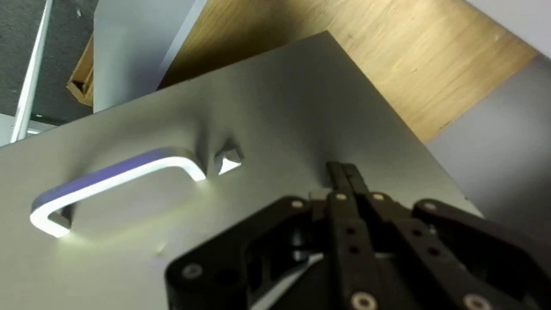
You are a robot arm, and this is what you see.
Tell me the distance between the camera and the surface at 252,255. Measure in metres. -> 0.096 m.
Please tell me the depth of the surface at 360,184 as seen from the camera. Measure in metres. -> 0.142 m.
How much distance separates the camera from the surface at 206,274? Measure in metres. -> 0.085 m.
